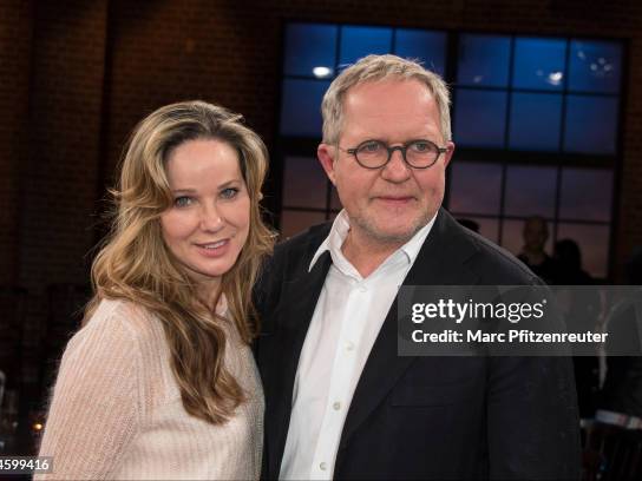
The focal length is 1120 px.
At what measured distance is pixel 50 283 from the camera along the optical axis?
32.1ft

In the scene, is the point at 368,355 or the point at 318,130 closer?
the point at 368,355

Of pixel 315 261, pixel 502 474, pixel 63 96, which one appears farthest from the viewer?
pixel 63 96

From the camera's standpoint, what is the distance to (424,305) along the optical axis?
218 cm

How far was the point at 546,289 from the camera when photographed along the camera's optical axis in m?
2.09

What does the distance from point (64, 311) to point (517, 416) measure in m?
7.79

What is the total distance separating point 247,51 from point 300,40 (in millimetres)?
494

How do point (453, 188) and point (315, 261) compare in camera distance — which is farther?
point (453, 188)

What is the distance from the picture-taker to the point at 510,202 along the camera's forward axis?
10037mm

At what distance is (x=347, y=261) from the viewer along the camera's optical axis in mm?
2328

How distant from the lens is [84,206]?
973cm

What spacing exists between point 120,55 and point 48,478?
8.34 m

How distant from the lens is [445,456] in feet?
6.72

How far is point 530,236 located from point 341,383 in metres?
5.10

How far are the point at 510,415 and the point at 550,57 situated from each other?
8418mm

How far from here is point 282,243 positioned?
256cm

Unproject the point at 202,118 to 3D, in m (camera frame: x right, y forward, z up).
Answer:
(-0.24, 2.25, 0.24)

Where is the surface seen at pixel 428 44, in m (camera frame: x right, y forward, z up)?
(0.96, 10.02, 1.75)

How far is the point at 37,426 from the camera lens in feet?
14.7

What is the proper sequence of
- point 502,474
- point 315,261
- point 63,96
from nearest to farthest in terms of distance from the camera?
point 502,474
point 315,261
point 63,96

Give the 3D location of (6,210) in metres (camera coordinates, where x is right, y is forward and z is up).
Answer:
(-2.58, 9.26, 0.25)

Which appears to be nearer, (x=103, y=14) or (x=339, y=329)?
(x=339, y=329)

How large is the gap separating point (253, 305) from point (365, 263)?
0.28 meters
